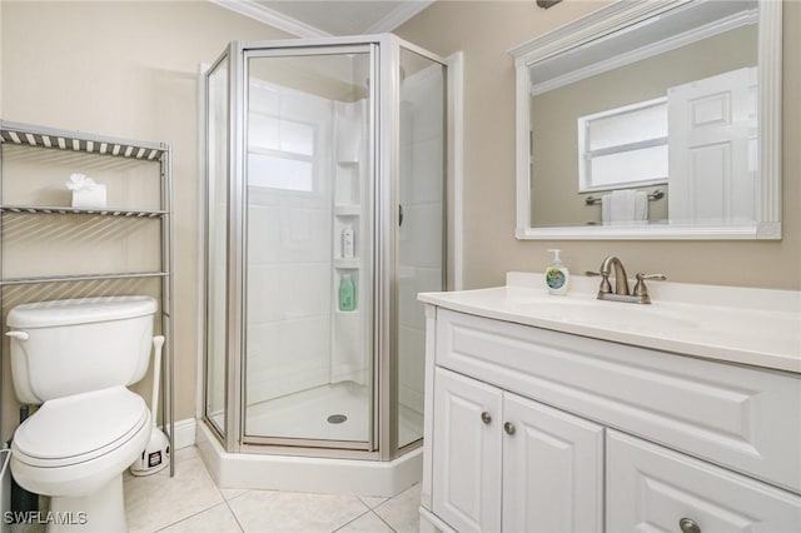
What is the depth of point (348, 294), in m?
1.944
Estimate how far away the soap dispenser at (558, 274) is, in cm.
141.6
